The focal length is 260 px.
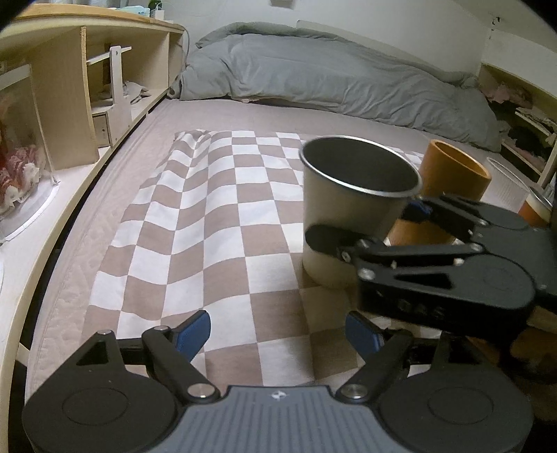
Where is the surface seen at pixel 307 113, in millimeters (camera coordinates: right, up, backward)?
(112, 528, -870)

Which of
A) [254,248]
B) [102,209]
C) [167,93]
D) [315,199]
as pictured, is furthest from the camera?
[167,93]

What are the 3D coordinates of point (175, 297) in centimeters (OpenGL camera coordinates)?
(-9.0, -3.8, -21.5)

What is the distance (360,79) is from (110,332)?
1220 millimetres

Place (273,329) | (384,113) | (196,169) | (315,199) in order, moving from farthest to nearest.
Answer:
(384,113), (196,169), (273,329), (315,199)

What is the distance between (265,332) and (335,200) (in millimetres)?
107

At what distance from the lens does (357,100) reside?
3.074 ft

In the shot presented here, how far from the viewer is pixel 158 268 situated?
234 mm

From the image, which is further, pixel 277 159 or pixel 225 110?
pixel 225 110

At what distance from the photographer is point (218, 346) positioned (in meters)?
0.180

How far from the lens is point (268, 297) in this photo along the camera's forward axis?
20.2 cm

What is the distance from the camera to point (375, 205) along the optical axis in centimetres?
14.4

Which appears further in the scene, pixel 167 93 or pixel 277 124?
pixel 167 93

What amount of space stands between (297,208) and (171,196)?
0.540 ft

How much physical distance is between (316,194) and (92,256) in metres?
0.261

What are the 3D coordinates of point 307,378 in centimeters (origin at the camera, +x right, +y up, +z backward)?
(2.2, -9.0, -17.4)

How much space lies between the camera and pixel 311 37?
0.946 meters

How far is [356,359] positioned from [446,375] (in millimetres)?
134

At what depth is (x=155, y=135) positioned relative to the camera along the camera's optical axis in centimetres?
50.8

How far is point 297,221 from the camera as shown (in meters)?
0.267

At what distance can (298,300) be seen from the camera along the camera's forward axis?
0.204m

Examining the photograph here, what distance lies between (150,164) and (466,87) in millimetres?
1986

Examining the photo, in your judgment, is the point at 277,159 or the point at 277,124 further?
the point at 277,124
